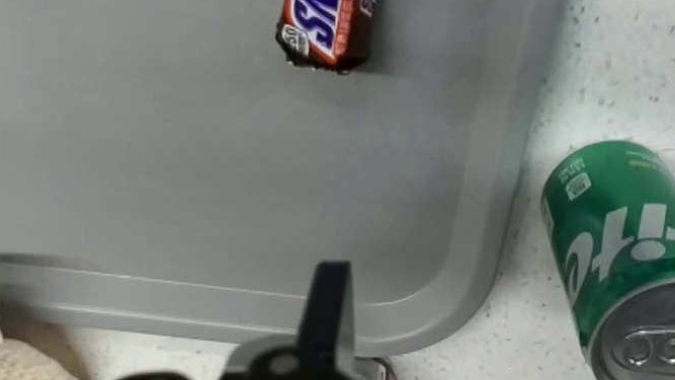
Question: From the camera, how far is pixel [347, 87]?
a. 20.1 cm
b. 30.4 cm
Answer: b

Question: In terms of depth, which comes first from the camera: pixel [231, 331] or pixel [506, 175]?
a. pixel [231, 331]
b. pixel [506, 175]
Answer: b

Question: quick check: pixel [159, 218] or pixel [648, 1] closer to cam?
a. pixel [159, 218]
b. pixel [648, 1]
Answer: b

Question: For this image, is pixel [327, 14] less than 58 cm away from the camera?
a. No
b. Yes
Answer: b

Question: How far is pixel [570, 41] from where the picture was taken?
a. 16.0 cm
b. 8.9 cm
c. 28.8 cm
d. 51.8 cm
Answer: c

